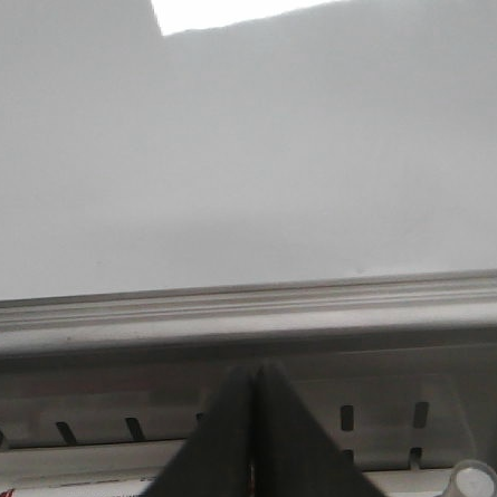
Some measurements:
how far till the fingertips are even with the marker at (114, 494) 14.4 cm
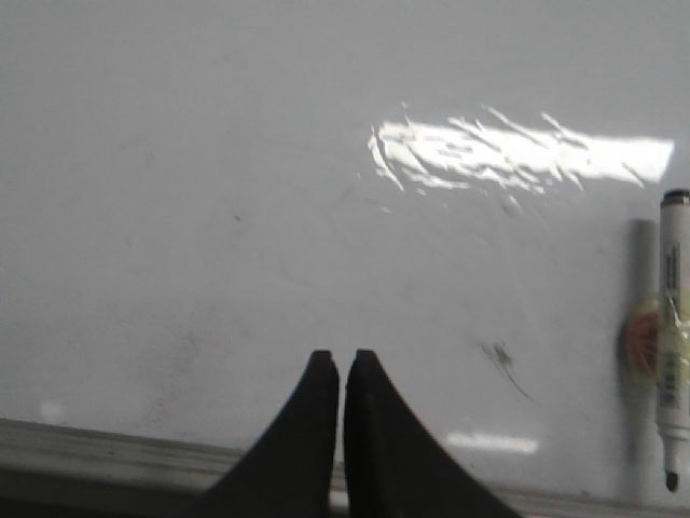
how far till the fingertips are even with the marker 13.2 cm
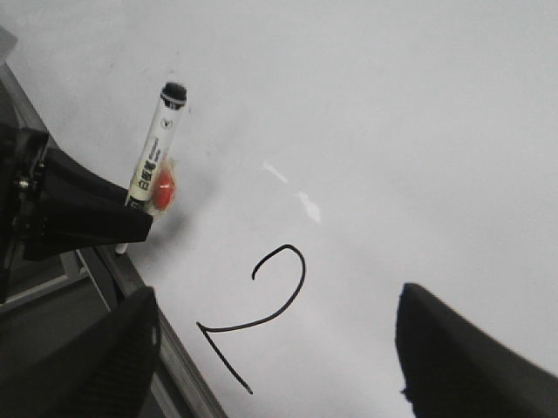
how far till the fingertips are even with the marker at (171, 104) 15.2 cm
